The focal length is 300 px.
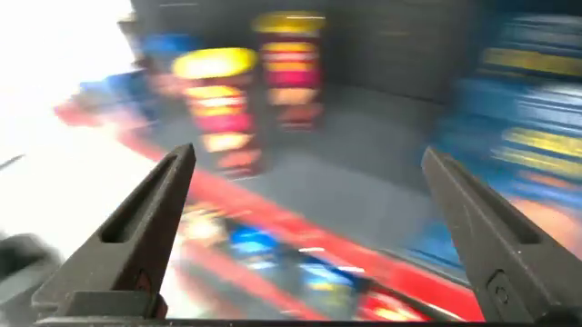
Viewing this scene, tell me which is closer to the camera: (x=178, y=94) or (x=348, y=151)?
(x=348, y=151)

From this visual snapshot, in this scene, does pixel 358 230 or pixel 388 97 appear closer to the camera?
pixel 358 230

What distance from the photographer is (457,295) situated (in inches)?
15.14

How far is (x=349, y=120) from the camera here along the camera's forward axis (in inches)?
24.02

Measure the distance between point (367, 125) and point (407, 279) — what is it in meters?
0.302

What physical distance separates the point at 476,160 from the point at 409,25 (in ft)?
0.848

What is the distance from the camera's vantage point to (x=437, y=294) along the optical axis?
396mm

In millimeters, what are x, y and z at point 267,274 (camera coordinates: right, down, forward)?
(-61, 318, 841)

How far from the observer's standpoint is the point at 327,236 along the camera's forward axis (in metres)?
0.454

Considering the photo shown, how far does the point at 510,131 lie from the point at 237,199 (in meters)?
0.396

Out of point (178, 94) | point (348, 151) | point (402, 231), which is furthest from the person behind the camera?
point (178, 94)

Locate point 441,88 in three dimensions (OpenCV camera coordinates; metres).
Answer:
(0.267, -0.129, 0.523)

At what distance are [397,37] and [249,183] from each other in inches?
14.15

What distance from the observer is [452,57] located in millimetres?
482

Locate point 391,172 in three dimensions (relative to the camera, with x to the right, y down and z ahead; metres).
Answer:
(0.182, 0.018, 0.532)

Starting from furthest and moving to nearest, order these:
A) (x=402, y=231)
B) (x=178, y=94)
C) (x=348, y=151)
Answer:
(x=178, y=94), (x=348, y=151), (x=402, y=231)

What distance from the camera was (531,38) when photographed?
1.162ft

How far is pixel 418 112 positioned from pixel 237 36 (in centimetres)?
44.8

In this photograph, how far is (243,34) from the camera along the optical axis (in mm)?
703

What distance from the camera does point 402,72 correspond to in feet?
1.790

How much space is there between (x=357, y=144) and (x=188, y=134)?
345 millimetres

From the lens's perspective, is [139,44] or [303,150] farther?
[139,44]

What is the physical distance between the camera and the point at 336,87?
0.678m
